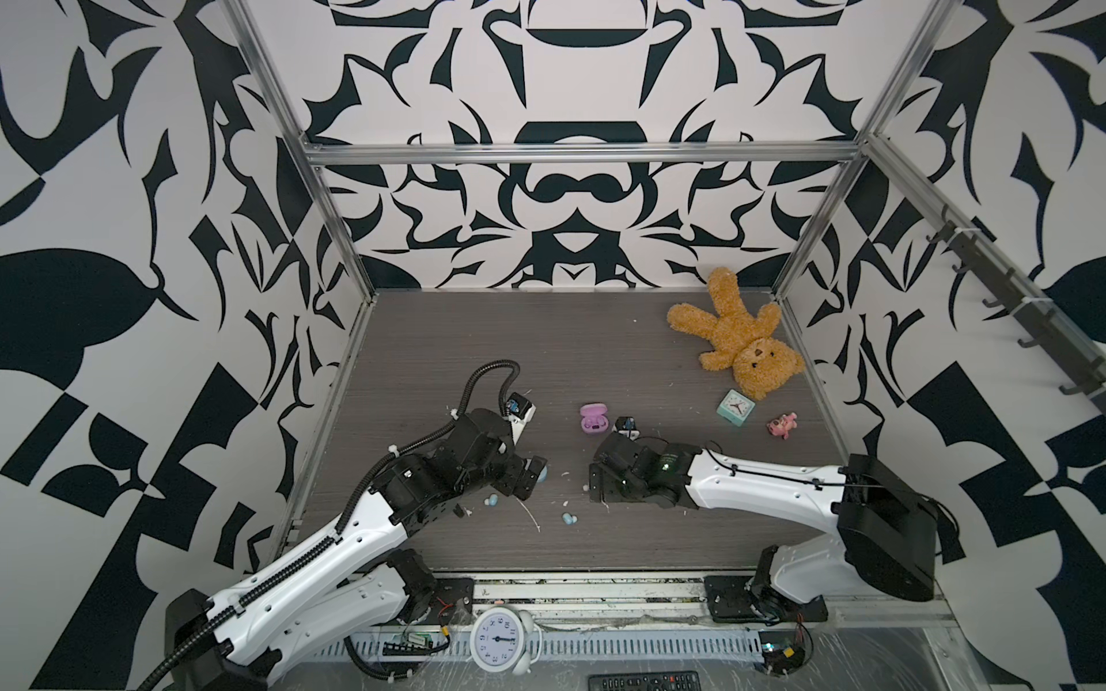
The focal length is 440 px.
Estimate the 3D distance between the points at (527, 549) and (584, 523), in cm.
11.8
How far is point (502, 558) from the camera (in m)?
0.806
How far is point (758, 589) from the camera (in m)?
0.672
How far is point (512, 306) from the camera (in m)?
1.250
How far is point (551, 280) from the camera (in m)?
1.269
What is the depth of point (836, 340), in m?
1.025
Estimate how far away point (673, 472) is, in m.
0.598
